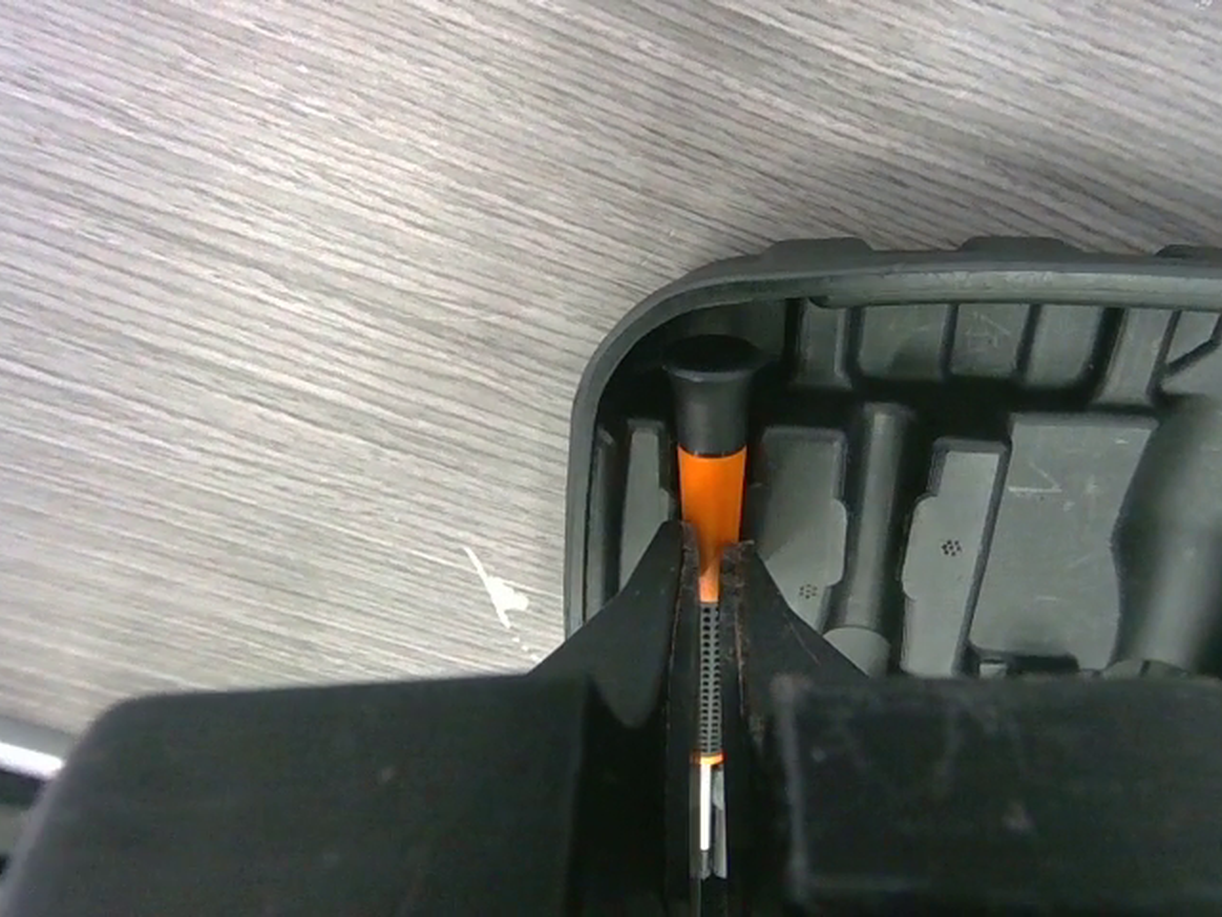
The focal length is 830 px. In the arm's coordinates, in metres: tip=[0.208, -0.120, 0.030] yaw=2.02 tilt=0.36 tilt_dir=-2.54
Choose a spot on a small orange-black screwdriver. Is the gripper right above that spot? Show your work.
Small orange-black screwdriver: pixel (711, 447)
Going straight down, the gripper lands at: (722, 480)
Error right in the picture ≈ 0.001 m
Error up in the picture ≈ 0.026 m
Picture right, in the arm's axes = (cos(yaw), sin(yaw)) = (cos(2.02), sin(2.02)) = (-0.434, 0.901)
Picture up, in the arm's axes = (-sin(yaw), cos(yaw)) = (-0.901, -0.434)
Move = error right × picture right + error up × picture up = 0.001 × (-0.434, 0.901) + 0.026 × (-0.901, -0.434) = (-0.024, -0.010) m
New position = tip + move = (0.208, -0.120) + (-0.024, -0.010) = (0.184, -0.130) m
Length of the move = √((-0.024)² + (-0.010)²) = 0.026 m
Lined up (within 0.02 m)? 0.026 ≥ 0.02, so no
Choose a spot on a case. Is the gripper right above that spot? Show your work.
Case: pixel (1066, 497)
Going straight down, the gripper lands at: (722, 480)
Error right in the picture ≈ 0.064 m
Error up in the picture ≈ 0.009 m (as if seen from straight overhead; perspective puts the point's pixel below the landing spot)
Picture right, in the arm's axes = (cos(yaw), sin(yaw)) = (cos(2.02), sin(2.02)) = (-0.434, 0.901)
Picture up, in the arm's axes = (-sin(yaw), cos(yaw)) = (-0.901, -0.434)
Move = error right × picture right + error up × picture up = 0.064 × (-0.434, 0.901) + 0.009 × (-0.901, -0.434) = (-0.036, 0.054) m
New position = tip + move = (0.208, -0.120) + (-0.036, 0.054) = (0.172, -0.066) m
Length of the move = √((-0.036)² + 0.054²) = 0.065 m
Lined up (within 0.02 m)? 0.065 ≥ 0.02, so no
